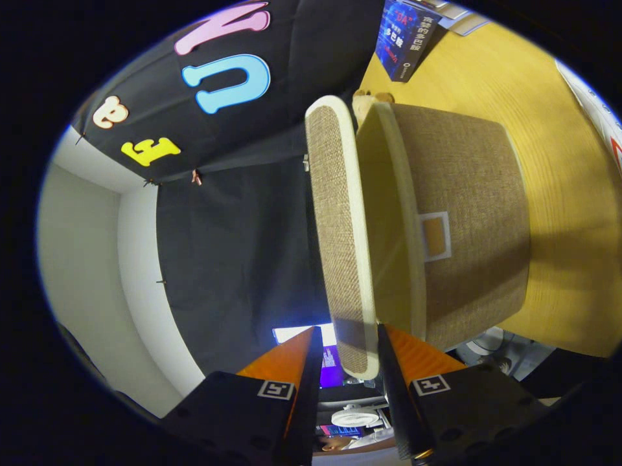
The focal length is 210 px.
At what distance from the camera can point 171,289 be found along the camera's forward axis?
3.551 ft

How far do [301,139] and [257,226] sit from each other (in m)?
0.617

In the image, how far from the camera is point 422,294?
0.488 ft

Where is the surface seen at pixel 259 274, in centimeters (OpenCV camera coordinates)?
(-29.2, 25.6, 114.0)

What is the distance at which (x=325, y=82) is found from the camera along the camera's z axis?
0.642 m

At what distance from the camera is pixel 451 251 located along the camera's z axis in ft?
0.491

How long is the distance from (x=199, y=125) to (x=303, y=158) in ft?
2.178

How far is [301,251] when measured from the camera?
3.807 feet

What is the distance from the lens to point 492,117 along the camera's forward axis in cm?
16.3

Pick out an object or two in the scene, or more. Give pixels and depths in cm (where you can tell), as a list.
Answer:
- wooden table (551, 129)
- blue printed card (405, 35)
- black cloth wall (240, 246): 115.6 cm
- storage box (476, 194): 15.0 cm
- small framed label pocket (435, 236): 14.8 cm

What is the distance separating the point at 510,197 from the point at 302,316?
3.789 ft

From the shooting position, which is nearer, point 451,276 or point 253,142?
point 451,276

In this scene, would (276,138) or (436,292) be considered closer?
(436,292)

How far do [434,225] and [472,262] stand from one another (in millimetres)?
61

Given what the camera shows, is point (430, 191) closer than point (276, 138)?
Yes

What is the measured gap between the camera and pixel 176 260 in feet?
3.644

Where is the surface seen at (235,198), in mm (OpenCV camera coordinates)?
(-450, -233, 1188)

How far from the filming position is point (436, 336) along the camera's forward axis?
0.494 ft
